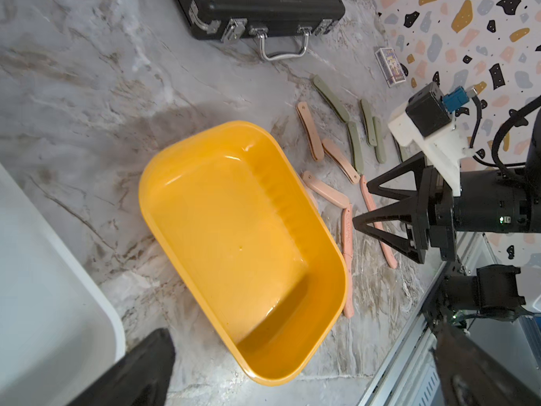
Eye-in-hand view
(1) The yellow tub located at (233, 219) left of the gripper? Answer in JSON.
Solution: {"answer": true}
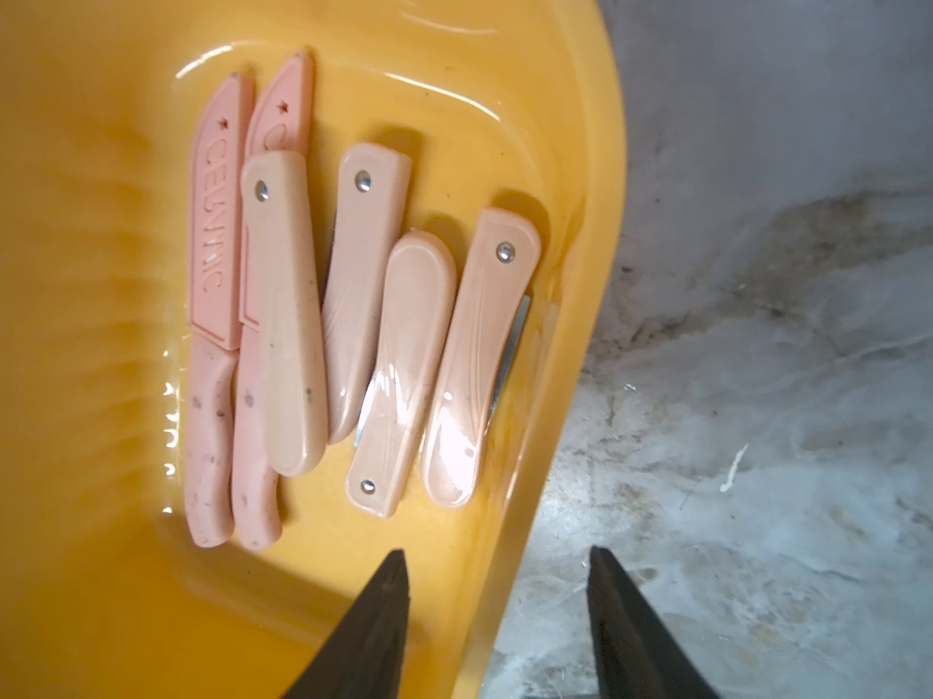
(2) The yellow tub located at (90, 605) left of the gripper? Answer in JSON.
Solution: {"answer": true}
